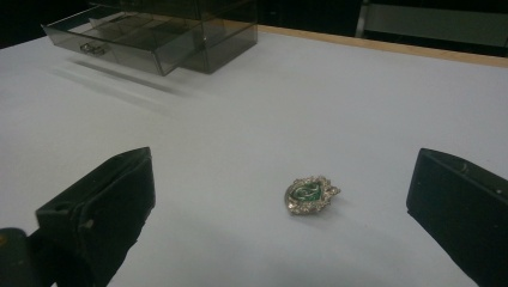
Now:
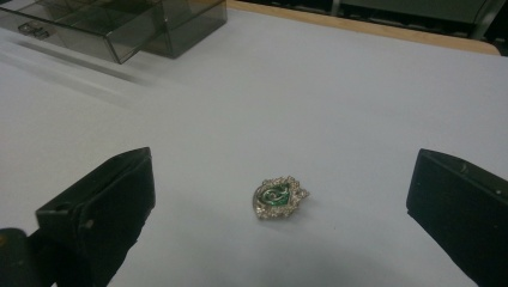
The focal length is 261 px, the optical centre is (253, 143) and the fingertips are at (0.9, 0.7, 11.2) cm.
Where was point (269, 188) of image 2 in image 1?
[301, 186]
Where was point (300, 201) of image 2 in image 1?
[331, 197]
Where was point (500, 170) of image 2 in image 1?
out of view
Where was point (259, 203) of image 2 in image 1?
[291, 200]
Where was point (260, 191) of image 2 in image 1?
[292, 189]
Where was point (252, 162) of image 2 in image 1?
[283, 163]
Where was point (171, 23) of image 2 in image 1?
[209, 41]
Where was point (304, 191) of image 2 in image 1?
[336, 189]
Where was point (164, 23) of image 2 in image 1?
[203, 41]
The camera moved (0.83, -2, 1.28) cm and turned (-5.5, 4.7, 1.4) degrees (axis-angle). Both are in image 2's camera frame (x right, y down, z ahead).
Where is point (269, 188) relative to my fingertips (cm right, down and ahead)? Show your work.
Same point in image 1: (301, 186)
Lens distortion: small
Corrected for the turn = (301, 186) rotated by (5.5, -4.7, -1.4) degrees = (279, 159)
Disparity in y = 159 - 188 = -29 px
Pixels from centre = 159 - 143 = 16 px
Depth = (focal length * move down - pixels from centre * move ahead) / disparity = (261 * (-2) - 16 * 1.28) / (-29) = (-522 - 20.48) / (-29) = -542.48 / (-29) = 18.7 cm
Right of the camera = (x - centre x) * depth / focal length = (269 - 253) * 18.7 / 261 = 1.1 cm
Down from the camera = (y - centre y) * depth / focal length = (188 - 143) * 18.7 / 261 = 3.2 cm
From the fingertips = (right, down, depth) - fingertips = (1.1, 3.2, 18.7) - (0.9, 0.7, 11.2) = (0.2, 2.5, 7.5) cm
Would the fingertips close on that exact spot? no
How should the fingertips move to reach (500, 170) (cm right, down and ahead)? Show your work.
Same point in image 1: out of view, so can't triangulate
Depth: about 20.8 cm
Right of the camera = (x - centre x) * depth / focal length = (500 - 253) * 20.8 / 261 = 19.7 cm
Down from the camera = (y - centre y) * depth / focal length = (170 - 143) * 20.8 / 261 = 2.2 cm
From the fingertips = (right, down, depth) - fingertips = (19.7, 2.2, 20.8) - (0.9, 0.7, 11.2) = (18.8, 1.5, 9.6) cm
Would the fingertips close on that exact spot? no
